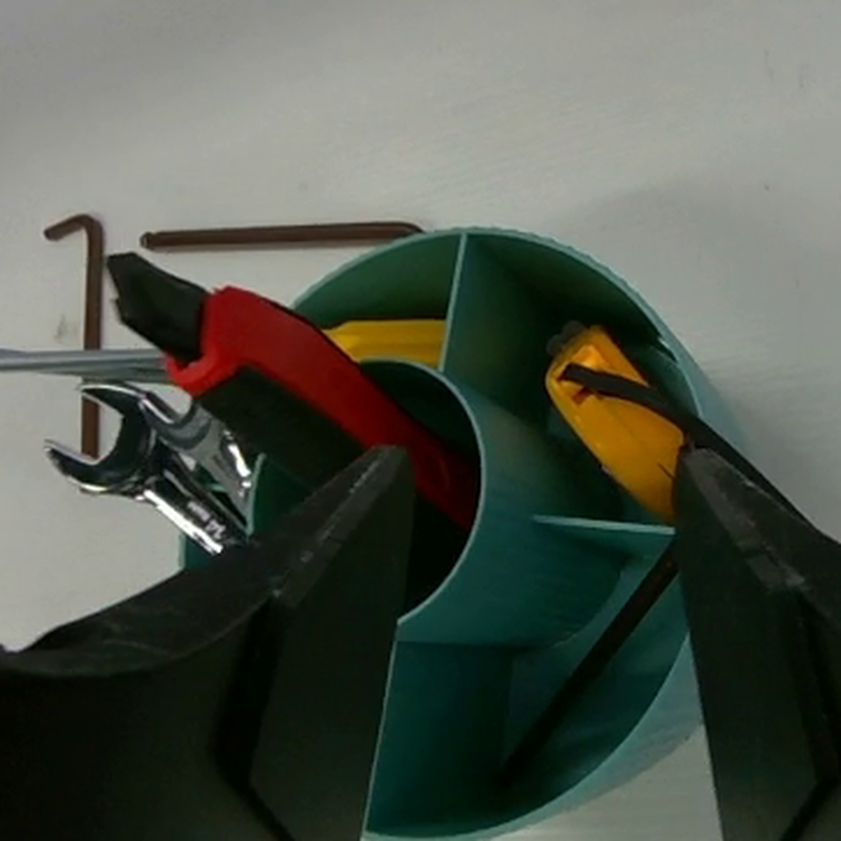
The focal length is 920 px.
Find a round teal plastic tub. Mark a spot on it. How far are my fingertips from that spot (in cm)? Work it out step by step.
Where the fingertips would meet: at (538, 468), depth ≈ 14.9 cm
Round teal plastic tub: at (554, 558), depth ≈ 22.0 cm
Forward = object depth - fingertip depth = 22.0 - 14.9 = 7.1 cm
Right of the fingertips ≈ 0.4 cm
Down from the fingertips ≈ 3.2 cm
Straight-line distance = sqrt(forward^2 + right^2 + down^2) = sqrt(7.1^2 + 0.4^2 + 3.2^2) = 7.8 cm
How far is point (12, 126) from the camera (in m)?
0.503
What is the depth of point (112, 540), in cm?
38.0
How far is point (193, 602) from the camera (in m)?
0.083
